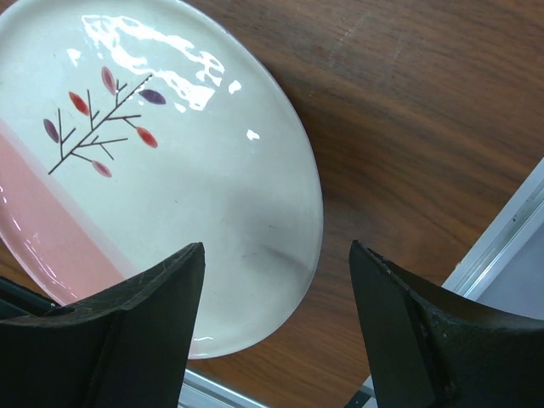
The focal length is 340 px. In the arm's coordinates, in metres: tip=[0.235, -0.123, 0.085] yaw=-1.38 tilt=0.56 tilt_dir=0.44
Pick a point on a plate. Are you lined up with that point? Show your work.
Plate: at (151, 140)
Going straight down, the gripper lands at: (281, 234)
Offset right in the image ~ -0.067 m
Offset up in the image ~ 0.043 m
Image right, in the arm's axes = (cos(yaw), sin(yaw)) = (cos(-1.38), sin(-1.38)) = (0.190, -0.982)
Image up, in the arm's axes = (-sin(yaw), cos(yaw)) = (0.982, 0.190)
Move = offset right * image right + offset up * image up = -0.067 * (0.190, -0.982) + 0.043 * (0.982, 0.190) = (0.029, 0.074) m
New position = tip + move = (0.235, -0.123) + (0.029, 0.074) = (0.264, -0.049) m
Length of the move = sqrt(0.029**2 + 0.074**2) = 0.079 m
Lined up (within 0.02 m)? 0.079 >= 0.02, so no
